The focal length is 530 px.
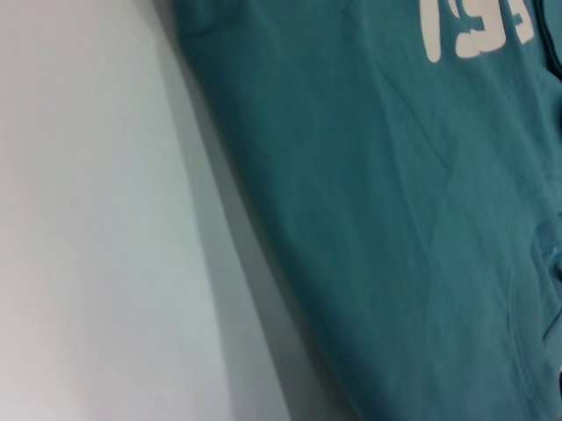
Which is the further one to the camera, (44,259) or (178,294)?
(178,294)

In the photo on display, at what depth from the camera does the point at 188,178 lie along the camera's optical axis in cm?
16.1

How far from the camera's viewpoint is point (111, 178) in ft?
0.474

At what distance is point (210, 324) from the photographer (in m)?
0.161

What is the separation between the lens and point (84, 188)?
140mm

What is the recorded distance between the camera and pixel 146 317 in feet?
0.482

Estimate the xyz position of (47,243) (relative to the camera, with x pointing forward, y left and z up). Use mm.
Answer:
(132, 55, -7)

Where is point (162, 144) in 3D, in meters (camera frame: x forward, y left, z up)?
(0.156, 0.033, 0.020)

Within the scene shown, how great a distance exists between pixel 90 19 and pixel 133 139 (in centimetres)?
3.3

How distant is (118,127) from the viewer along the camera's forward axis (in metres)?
0.148

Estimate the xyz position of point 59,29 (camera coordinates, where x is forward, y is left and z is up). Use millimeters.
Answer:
(139, 56, 48)

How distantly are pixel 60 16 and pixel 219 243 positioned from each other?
0.252 feet

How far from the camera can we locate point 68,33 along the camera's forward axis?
0.463ft

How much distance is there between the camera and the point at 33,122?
0.133m

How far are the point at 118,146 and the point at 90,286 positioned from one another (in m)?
0.038

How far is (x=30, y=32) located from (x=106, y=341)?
80mm

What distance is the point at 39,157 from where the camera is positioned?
133mm
